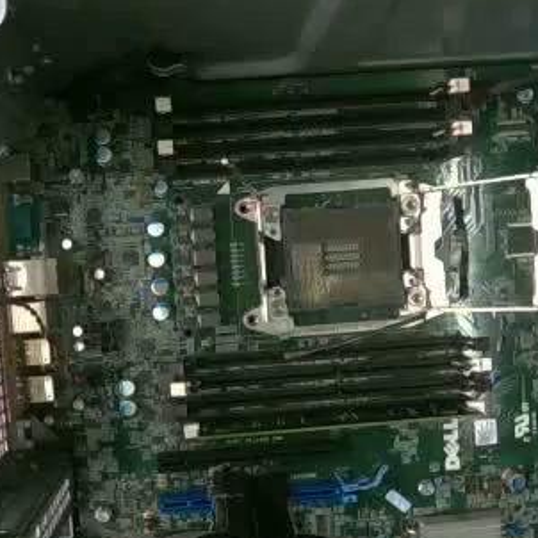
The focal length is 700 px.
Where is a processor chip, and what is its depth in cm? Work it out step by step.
Pixel: (341, 252)
Opposite edges: (284, 259), (399, 251)
Size in pixels = √((399 − 284)² + (259 − 251)²) = 115 px
Actual size ≈ 5.8 cm
Depth = focal length × actual size ÷ size in pixels = 700 × 5.8 ÷ 115 = 35.3 cm
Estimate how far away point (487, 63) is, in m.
0.348
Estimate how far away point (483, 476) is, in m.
0.358
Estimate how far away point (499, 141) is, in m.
0.353
